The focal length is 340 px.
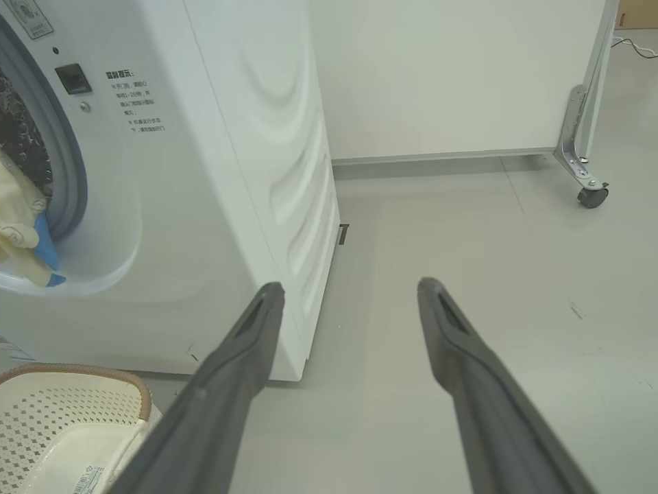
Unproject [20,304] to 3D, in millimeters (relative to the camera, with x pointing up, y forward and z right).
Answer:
(-85, 510, -449)

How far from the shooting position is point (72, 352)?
0.592 m

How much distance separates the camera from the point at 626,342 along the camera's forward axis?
0.519 meters

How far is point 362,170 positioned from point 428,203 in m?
0.278

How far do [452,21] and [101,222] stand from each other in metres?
0.792

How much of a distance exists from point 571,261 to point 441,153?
0.441 m

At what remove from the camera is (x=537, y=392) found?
48.5 cm

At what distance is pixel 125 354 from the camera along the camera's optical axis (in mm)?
562

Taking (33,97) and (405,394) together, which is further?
(405,394)

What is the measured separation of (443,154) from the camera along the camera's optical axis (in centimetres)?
94.2

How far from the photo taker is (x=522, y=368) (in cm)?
51.6

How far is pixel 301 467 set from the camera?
1.525ft

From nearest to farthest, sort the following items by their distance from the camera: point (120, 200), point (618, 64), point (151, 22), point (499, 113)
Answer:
point (151, 22)
point (120, 200)
point (499, 113)
point (618, 64)

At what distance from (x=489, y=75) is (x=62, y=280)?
0.936 metres

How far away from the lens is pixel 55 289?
0.478 metres

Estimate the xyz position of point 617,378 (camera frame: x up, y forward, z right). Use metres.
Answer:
(-0.200, 0.478, 0.438)

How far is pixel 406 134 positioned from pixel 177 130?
759 mm

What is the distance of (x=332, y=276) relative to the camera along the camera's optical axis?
0.737m

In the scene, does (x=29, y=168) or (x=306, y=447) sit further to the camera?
(x=306, y=447)

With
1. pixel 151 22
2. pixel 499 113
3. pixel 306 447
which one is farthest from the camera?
pixel 499 113

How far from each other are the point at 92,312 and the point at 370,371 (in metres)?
0.417

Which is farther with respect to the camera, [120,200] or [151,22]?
[120,200]

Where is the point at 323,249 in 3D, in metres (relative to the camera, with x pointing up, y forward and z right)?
(-0.005, 0.667, -0.010)
